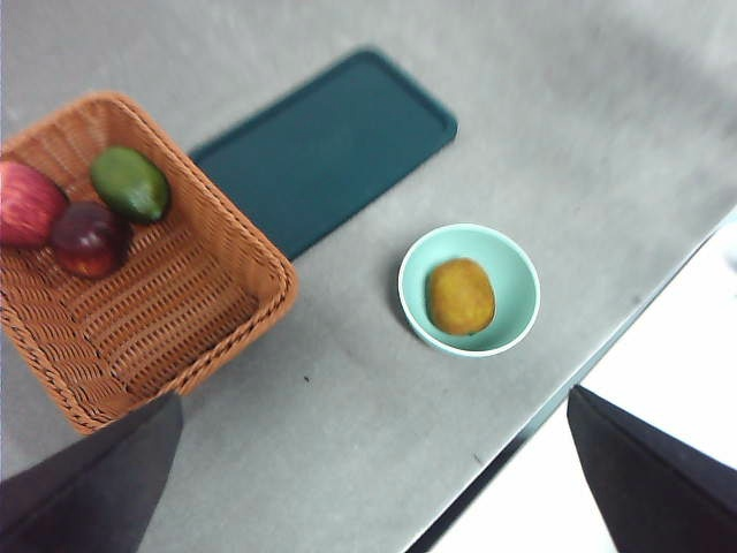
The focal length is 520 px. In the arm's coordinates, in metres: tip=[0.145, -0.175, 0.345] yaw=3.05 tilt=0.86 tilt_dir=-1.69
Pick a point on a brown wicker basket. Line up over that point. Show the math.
Brown wicker basket: pixel (172, 301)
Going straight down, the gripper lands at: (368, 517)
Gap right in the picture ≈ -0.175 m
Gap up in the picture ≈ 0.176 m
Picture right, in the arm's axes = (cos(yaw), sin(yaw)) = (cos(3.05), sin(3.05)) = (-0.996, 0.091)
Picture up, in the arm's axes = (-sin(yaw), cos(yaw)) = (-0.091, -0.996)
Move = gap right * picture right + gap up * picture up = -0.175 * (-0.996, 0.091) + 0.176 * (-0.091, -0.996) = (0.158, -0.191) m
New position = tip + move = (0.145, -0.175) + (0.158, -0.191) = (0.303, -0.366) m
Length of the move = sqrt(0.158^2 + (-0.191)^2) = 0.248 m
Lined up before moving (within 0.02 m)? 0.248 >= 0.02, so no
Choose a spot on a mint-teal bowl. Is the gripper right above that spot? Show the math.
Mint-teal bowl: pixel (515, 259)
Going straight down, the gripper lands at: (368, 517)
Gap right in the picture ≈ 0.129 m
Gap up in the picture ≈ 0.203 m
Picture right, in the arm's axes = (cos(yaw), sin(yaw)) = (cos(3.05), sin(3.05)) = (-0.996, 0.091)
Picture up, in the arm's axes = (-sin(yaw), cos(yaw)) = (-0.091, -0.996)
Move = gap right * picture right + gap up * picture up = 0.129 * (-0.996, 0.091) + 0.203 * (-0.091, -0.996) = (-0.147, -0.190) m
New position = tip + move = (0.145, -0.175) + (-0.147, -0.190) = (-0.002, -0.365) m
Length of the move = sqrt((-0.147)^2 + (-0.190)^2) = 0.240 m
Lined up (within 0.02 m)? 0.240 >= 0.02, so no
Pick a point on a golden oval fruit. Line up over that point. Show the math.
Golden oval fruit: pixel (462, 295)
Going straight down, the gripper lands at: (368, 517)
Gap right in the picture ≈ 0.079 m
Gap up in the picture ≈ 0.167 m
Picture right, in the arm's axes = (cos(yaw), sin(yaw)) = (cos(3.05), sin(3.05)) = (-0.996, 0.091)
Picture up, in the arm's axes = (-sin(yaw), cos(yaw)) = (-0.091, -0.996)
Move = gap right * picture right + gap up * picture up = 0.079 * (-0.996, 0.091) + 0.167 * (-0.091, -0.996) = (-0.094, -0.159) m
New position = tip + move = (0.145, -0.175) + (-0.094, -0.159) = (0.051, -0.334) m
Length of the move = sqrt((-0.094)^2 + (-0.159)^2) = 0.185 m
Lined up before moving (within 0.02 m)? 0.185 >= 0.02, so no
